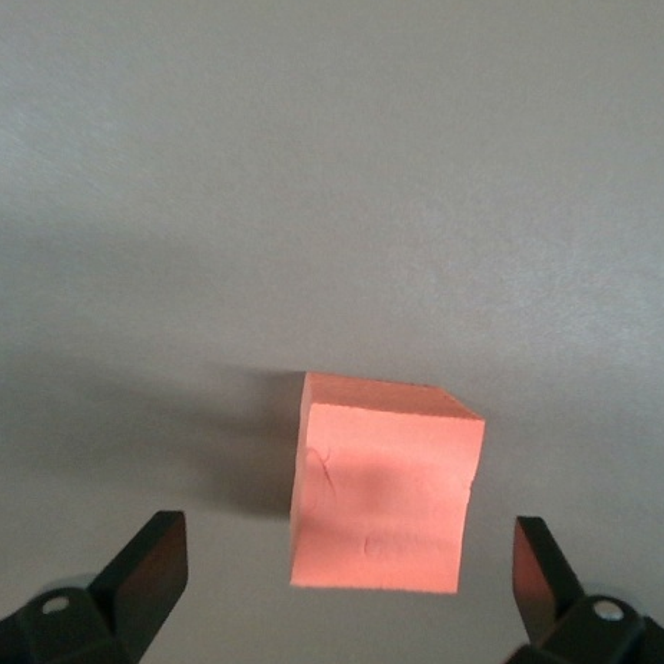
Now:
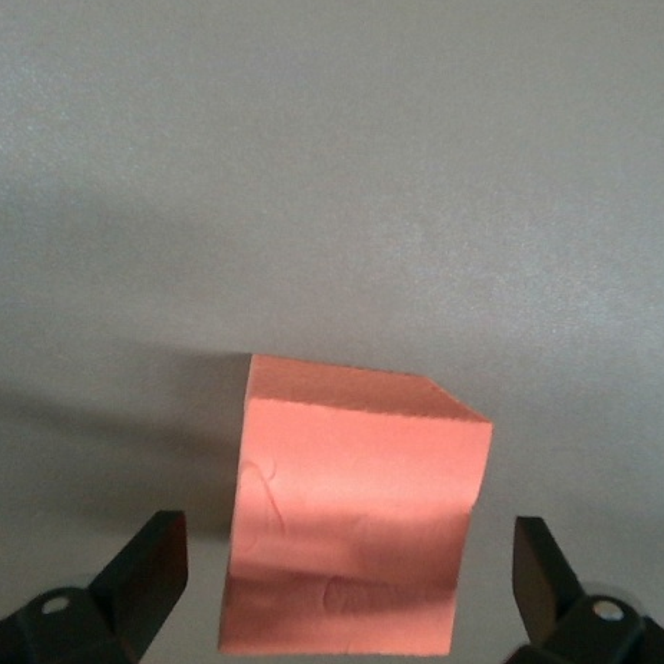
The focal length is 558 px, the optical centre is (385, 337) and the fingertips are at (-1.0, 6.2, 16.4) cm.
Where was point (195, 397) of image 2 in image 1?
[265, 404]
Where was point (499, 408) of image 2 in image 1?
[500, 412]
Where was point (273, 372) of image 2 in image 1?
[323, 385]
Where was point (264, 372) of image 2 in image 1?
[317, 385]
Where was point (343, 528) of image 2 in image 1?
[377, 495]
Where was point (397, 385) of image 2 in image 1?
[417, 393]
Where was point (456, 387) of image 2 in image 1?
[465, 396]
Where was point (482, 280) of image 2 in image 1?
[484, 310]
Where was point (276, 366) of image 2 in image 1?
[325, 380]
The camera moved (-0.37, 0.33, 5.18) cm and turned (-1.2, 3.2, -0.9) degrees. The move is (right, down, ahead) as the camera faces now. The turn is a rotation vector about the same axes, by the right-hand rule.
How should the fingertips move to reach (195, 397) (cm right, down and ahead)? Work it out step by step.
In image 1: (265, 404)
Lens distortion: small
With the camera's turn undone = (265, 404) rotated by (1.2, -3.2, 0.9) degrees = (231, 391)
Shift in x = 231 - 195 = 36 px
Pixels from centre = 231 - 385 = -154 px
Depth = (focal length · move right - pixels from centre · move ahead) / shift = (558 · (-0.37) - (-154) · 5.18) / 36 = (-206.46 - (-797.72)) / 36 = 591.26 / 36 = 16.4 cm
Right of the camera = (x - centre x) · depth / focal length = (195 - 385) · 16.4 / 558 = -5.6 cm
Down from the camera = (y - centre y) · depth / focal length = (397 - 337) · 16.4 / 558 = 1.8 cm
From the fingertips = (right, down, depth) - fingertips = (-5.6, 1.8, 16.4) - (-1.0, 6.2, 16.4) = (-4.6, -4.4, 0.0) cm
If I closed now, would that point be between the fingertips? no
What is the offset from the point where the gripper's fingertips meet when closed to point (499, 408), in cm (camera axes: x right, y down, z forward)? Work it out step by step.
In image 1: (500, 412)
Lens distortion: small
With the camera's turn undone = (500, 412) rotated by (1.2, -3.2, 0.9) degrees = (467, 401)
Shift in x = 467 - 499 = -32 px
Pixels from centre = 467 - 385 = 82 px
Depth = (focal length · move right - pixels from centre · move ahead) / shift = (558 · (-0.37) - 82 · 5.18) / (-32) = (-206.46 - 424.76) / (-32) = -631.22 / (-32) = 19.7 cm
Right of the camera = (x - centre x) · depth / focal length = (499 - 385) · 19.7 / 558 = 4.0 cm
Down from the camera = (y - centre y) · depth / focal length = (408 - 337) · 19.7 / 558 = 2.5 cm
From the fingertips = (right, down, depth) - fingertips = (4.0, 2.5, 19.7) - (-1.0, 6.2, 16.4) = (5.0, -3.7, 3.3) cm
If I closed now, would that point be between the fingertips? no
